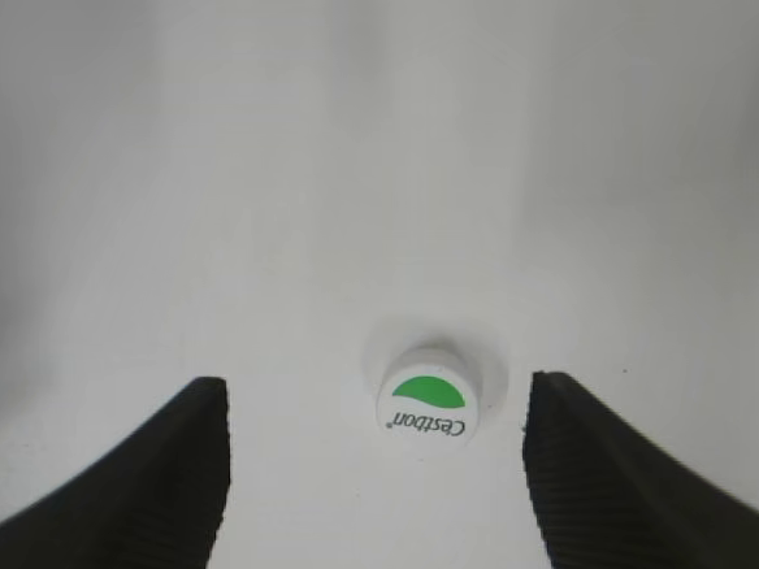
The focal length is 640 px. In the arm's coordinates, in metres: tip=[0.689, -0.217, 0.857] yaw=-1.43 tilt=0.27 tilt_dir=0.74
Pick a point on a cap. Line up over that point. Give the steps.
Cap: at (428, 404)
Spot straight below the gripper: (409, 327)
Error right in the image ≈ 0.007 m
Error up in the image ≈ -0.021 m
Image right, in the arm's axes = (cos(yaw), sin(yaw)) = (cos(-1.43), sin(-1.43)) = (0.140, -0.990)
Image up, in the arm's axes = (-sin(yaw), cos(yaw)) = (0.990, 0.140)
Move = error right × image right + error up × image up = 0.007 × (0.140, -0.990) + (-0.021) × (0.990, 0.140) = (-0.020, -0.010) m
Target = tip + move = (0.689, -0.217) + (-0.020, -0.010) = (0.669, -0.227) m
Length of the move = √((-0.020)² + (-0.010)²) = 0.022 m
Already lined up (within 0.02 m)? 0.022 ≥ 0.02, so no
